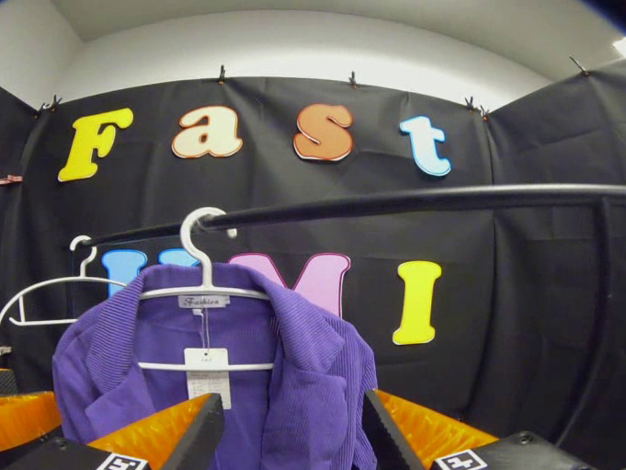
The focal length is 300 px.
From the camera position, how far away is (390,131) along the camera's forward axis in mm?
997

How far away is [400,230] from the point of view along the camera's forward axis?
35.74 inches

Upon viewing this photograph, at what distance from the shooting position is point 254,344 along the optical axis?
0.972 ft

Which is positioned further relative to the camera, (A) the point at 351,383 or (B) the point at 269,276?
(B) the point at 269,276

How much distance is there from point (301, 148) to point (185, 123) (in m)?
0.405

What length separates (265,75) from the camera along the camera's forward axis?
3.275 ft

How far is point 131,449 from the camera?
62 millimetres

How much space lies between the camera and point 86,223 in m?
0.727

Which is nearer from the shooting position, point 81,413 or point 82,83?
point 81,413

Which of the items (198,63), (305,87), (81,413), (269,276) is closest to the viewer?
(81,413)

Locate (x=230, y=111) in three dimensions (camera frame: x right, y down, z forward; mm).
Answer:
(-272, -487, 900)

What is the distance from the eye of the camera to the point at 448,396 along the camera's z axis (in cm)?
80.9

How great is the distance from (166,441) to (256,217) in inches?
8.41

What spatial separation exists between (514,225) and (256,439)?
1.117 meters

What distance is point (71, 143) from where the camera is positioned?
754mm

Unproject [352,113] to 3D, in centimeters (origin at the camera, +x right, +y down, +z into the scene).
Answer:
(15.0, -50.5, 98.6)

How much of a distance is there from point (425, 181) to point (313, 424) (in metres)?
0.934

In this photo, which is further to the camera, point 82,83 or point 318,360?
point 82,83

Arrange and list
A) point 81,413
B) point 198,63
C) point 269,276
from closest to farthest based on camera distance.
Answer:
point 81,413
point 269,276
point 198,63

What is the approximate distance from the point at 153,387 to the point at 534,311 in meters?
1.088

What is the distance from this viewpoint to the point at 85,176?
2.446 feet

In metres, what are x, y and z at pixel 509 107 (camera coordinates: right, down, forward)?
(0.933, -0.707, 1.027)

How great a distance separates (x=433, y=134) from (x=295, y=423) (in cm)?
114.9
